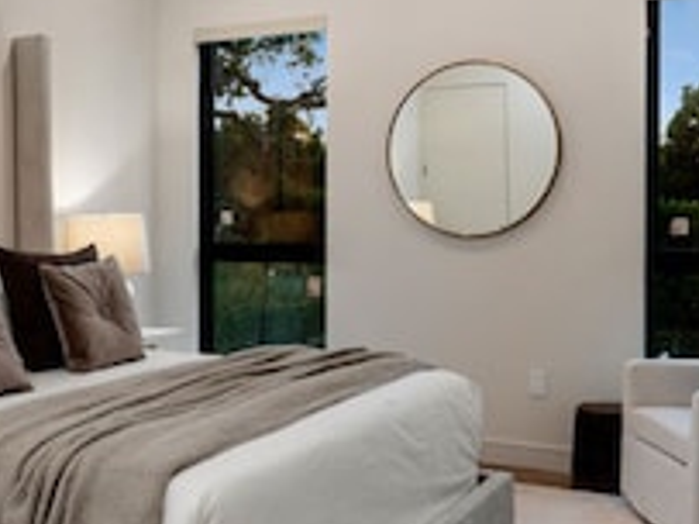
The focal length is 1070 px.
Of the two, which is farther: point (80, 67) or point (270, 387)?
point (80, 67)

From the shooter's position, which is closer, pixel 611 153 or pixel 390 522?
pixel 390 522

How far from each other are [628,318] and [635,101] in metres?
0.98

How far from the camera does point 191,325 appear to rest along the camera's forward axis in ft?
19.5

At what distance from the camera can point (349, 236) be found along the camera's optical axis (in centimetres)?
554

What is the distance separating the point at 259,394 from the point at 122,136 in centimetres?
296

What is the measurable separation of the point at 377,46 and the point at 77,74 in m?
1.51

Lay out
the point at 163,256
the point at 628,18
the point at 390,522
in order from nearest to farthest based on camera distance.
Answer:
1. the point at 390,522
2. the point at 628,18
3. the point at 163,256

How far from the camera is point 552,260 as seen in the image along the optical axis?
5.11 metres

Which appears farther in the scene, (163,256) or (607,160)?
(163,256)

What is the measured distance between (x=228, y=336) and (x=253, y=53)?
1563 mm

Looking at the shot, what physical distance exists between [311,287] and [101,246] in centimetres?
124

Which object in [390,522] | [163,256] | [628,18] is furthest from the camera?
[163,256]

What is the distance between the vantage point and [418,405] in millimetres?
3210

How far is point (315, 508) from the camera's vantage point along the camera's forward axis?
2483mm

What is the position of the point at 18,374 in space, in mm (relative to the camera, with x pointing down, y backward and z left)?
(349, -3228, 1032)

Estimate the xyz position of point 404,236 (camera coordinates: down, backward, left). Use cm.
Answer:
(-13, -541, -26)

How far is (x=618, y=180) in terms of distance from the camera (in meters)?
5.00

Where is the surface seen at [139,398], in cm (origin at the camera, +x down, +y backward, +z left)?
(38, -291, 59)

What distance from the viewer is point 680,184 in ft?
16.4

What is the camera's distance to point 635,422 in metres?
4.40

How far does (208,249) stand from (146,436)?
3572mm

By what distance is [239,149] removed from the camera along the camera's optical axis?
19.3 ft
